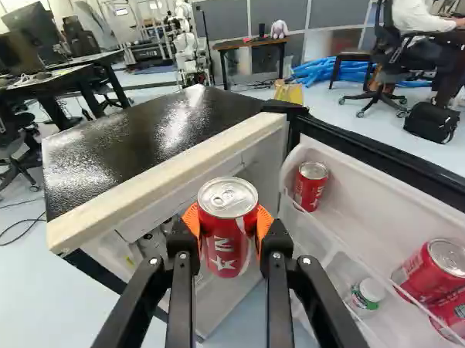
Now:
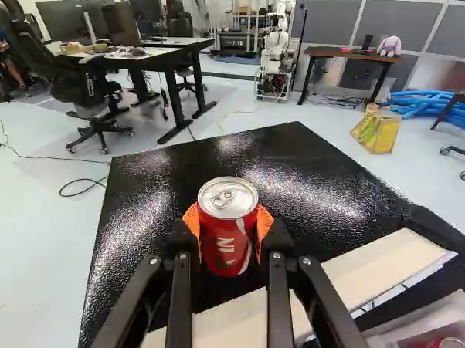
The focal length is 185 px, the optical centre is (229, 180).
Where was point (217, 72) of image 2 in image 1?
[139, 84]
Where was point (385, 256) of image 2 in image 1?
[248, 126]
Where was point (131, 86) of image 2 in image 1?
[47, 118]
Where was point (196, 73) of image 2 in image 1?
[117, 89]
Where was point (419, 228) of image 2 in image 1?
[268, 109]
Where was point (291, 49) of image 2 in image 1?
[201, 48]
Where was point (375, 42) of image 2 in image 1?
[267, 29]
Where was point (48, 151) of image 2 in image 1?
out of view
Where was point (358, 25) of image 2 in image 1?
[250, 16]
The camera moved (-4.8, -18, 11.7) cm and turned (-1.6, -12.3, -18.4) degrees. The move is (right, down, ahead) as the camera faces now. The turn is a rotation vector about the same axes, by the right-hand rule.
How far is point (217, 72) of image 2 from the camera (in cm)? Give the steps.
In image 1: (139, 84)
Lens distortion: small
Without the rotation = (139, 84) rotated by (1.6, 12.3, 18.4) degrees = (216, 67)
Shift in y = 67 - 72 = -5 px, too small to triangulate
Depth by eye ~ 409.8 cm
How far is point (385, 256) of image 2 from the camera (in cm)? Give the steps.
In image 1: (248, 126)
Lens distortion: small
Without the rotation = (248, 126) rotated by (1.6, 12.3, 18.4) degrees = (308, 133)
Shift in y = 133 - 256 = -123 px
Pixels from centre = 133 - 180 = -47 px
Depth = (focal length * move down - pixels from centre * move ahead) / shift = (185 * (-18) - (-47) * 11.7) / (-123) = (-3330 - (-549.9)) / (-123) = -2780.1 / (-123) = 22.6 cm
